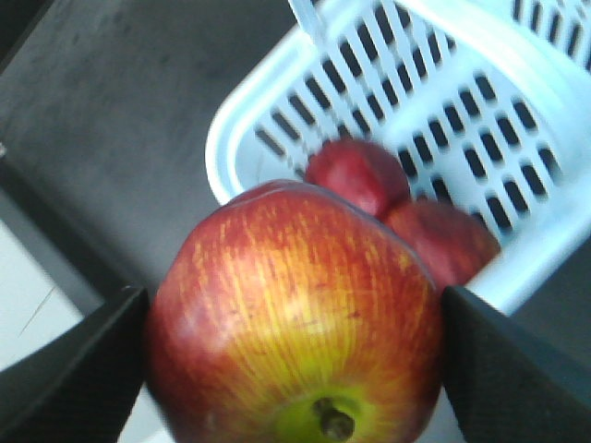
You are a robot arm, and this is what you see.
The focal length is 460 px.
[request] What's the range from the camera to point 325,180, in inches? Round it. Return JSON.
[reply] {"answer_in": 13}
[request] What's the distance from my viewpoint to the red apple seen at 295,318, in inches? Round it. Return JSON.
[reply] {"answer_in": 4}
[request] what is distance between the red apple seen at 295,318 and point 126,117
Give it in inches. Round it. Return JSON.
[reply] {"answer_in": 20}
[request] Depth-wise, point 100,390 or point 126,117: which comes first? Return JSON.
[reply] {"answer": "point 100,390"}
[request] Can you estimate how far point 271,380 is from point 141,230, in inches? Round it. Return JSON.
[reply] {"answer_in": 16}
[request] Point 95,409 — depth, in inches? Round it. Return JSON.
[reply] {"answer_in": 3}
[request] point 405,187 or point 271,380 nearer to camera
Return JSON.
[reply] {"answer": "point 271,380"}
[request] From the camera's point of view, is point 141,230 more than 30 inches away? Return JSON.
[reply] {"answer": false}
